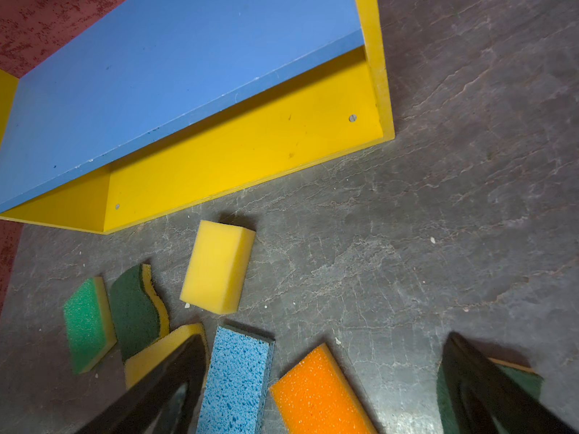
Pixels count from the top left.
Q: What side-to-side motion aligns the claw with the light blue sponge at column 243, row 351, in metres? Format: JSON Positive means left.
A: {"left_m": 0.089}
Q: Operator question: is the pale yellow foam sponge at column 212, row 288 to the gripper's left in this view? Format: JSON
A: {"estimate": true}
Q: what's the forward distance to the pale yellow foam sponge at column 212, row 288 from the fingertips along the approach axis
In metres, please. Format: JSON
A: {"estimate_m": 0.161}
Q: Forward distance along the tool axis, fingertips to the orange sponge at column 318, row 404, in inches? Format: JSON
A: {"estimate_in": 2.7}
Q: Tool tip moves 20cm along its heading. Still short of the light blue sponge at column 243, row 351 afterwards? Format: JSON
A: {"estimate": false}
